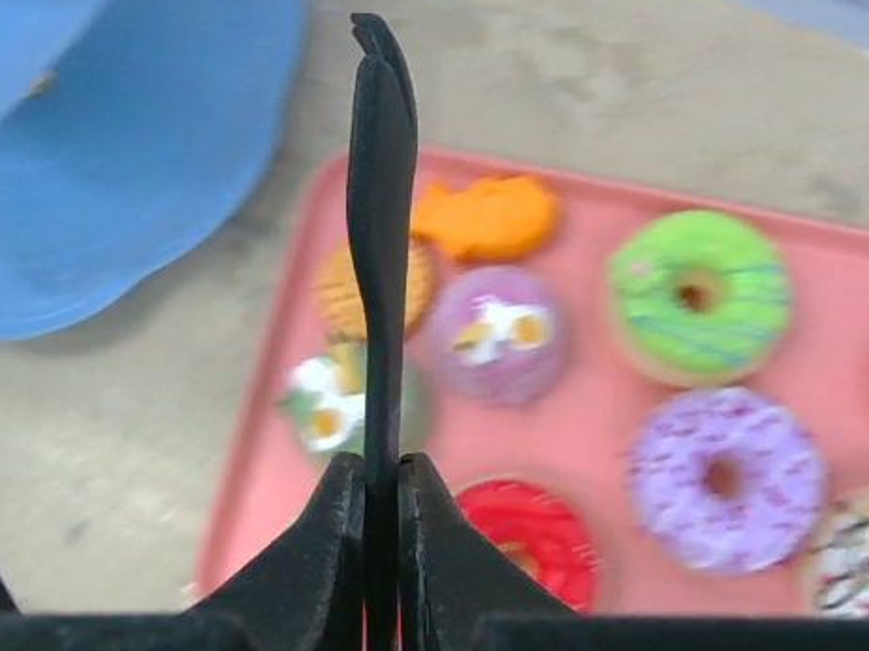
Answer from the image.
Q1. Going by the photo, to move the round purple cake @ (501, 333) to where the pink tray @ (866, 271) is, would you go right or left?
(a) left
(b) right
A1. (b) right

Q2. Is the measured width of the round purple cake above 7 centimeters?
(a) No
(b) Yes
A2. (a) No

